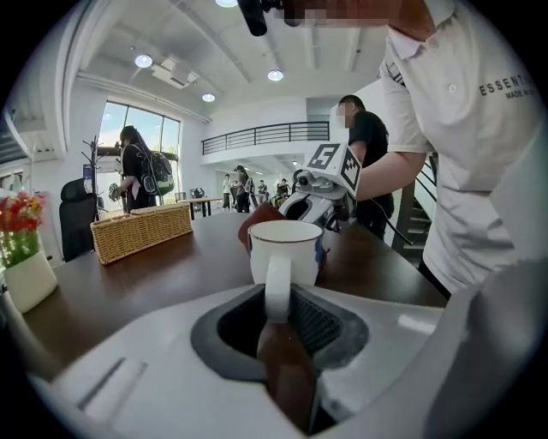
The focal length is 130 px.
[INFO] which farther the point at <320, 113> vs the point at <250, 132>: The point at <250, 132>.
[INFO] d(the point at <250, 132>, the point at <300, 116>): 2.26 m.
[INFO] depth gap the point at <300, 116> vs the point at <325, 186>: 4.13 m.
